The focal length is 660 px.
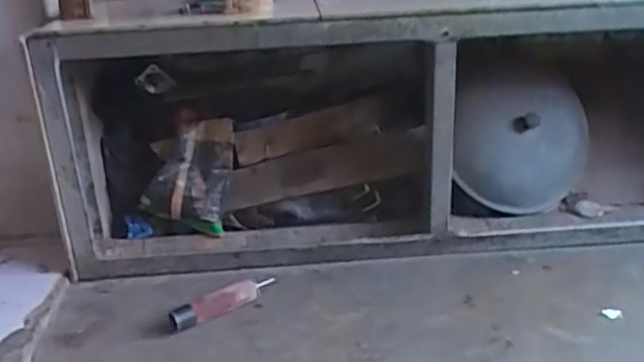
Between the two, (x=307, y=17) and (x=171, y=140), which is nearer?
(x=307, y=17)

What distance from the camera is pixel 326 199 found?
1.130 metres

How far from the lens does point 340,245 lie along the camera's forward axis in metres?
1.073

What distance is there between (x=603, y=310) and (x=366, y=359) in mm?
338

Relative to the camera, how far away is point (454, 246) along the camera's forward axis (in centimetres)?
108.0

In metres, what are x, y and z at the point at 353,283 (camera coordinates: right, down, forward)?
(0.048, 0.156, 1.014)

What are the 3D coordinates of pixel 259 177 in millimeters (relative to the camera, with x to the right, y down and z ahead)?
(-110, -7, 1161)

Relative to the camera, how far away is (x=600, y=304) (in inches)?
36.14

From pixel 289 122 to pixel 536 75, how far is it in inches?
17.08

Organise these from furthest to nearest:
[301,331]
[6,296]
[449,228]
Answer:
[449,228] > [6,296] > [301,331]

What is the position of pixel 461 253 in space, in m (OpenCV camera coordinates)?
(0.225, 0.118, 1.072)

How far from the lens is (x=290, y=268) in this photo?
1055 millimetres

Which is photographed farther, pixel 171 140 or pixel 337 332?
pixel 171 140

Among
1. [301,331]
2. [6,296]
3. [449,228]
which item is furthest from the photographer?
[449,228]

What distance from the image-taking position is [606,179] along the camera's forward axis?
115.2 cm

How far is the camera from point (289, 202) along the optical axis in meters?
1.128

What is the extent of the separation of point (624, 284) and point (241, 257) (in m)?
0.578

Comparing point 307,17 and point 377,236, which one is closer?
point 307,17

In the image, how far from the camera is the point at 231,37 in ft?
3.103

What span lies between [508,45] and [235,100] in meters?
0.482

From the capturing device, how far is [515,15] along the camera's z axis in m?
0.949

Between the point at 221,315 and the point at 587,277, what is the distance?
53.9 centimetres

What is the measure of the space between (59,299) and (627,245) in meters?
0.898
